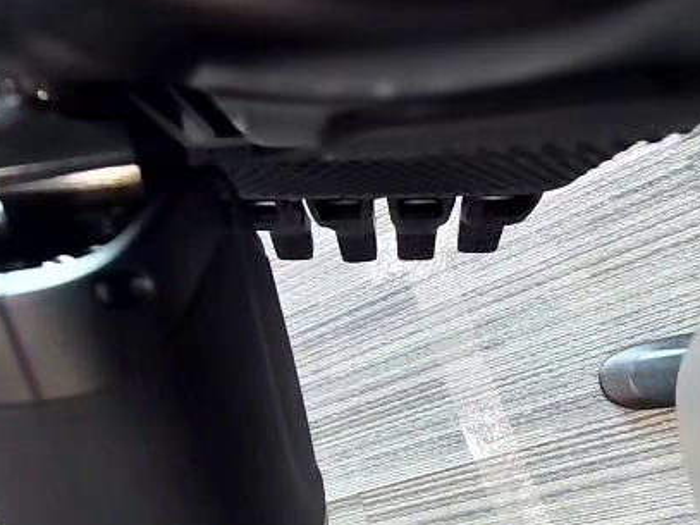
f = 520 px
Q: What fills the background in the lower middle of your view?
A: A striped, carpet-like floor
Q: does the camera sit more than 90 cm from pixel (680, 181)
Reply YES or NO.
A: NO
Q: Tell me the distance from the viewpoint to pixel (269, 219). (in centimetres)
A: 9.4 cm
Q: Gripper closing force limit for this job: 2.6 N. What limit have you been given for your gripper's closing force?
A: 2.6 N
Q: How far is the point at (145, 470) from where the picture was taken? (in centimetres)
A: 4.7 cm
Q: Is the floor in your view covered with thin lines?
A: Yes, it is.
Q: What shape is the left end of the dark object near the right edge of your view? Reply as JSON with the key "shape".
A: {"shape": "rounded"}
